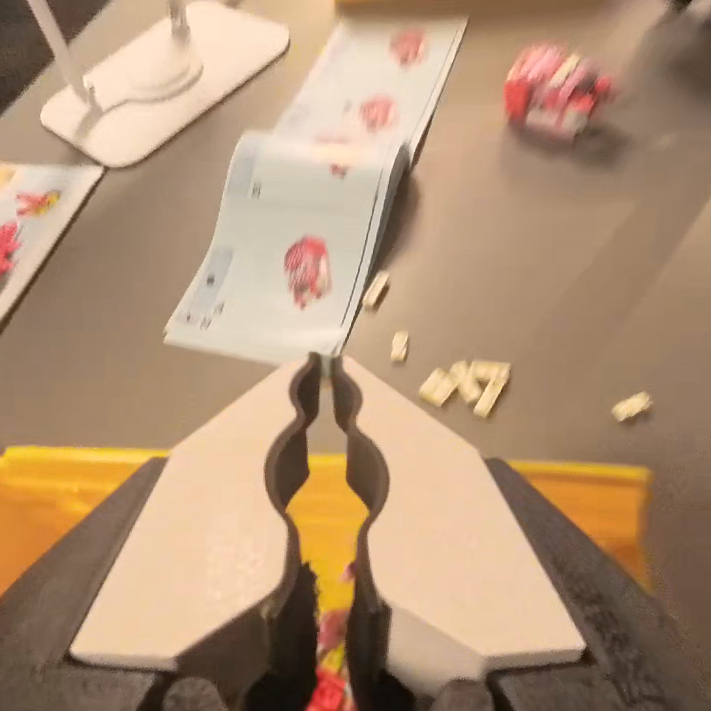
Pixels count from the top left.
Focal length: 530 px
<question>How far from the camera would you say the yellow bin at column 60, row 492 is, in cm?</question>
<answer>The distance between the lens and the yellow bin at column 60, row 492 is 22.9 centimeters.</answer>
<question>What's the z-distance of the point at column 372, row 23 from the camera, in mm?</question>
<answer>Measured from the camera, the point at column 372, row 23 is 548 millimeters away.</answer>
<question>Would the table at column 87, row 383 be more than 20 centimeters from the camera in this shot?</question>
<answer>yes</answer>
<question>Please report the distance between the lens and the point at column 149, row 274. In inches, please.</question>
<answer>The point at column 149, row 274 is at a depth of 15.8 inches.</answer>
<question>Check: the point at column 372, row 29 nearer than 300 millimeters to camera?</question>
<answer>no</answer>
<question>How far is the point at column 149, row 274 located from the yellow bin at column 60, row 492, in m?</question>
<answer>Measured point to point, the point at column 149, row 274 and the yellow bin at column 60, row 492 are 0.212 meters apart.</answer>
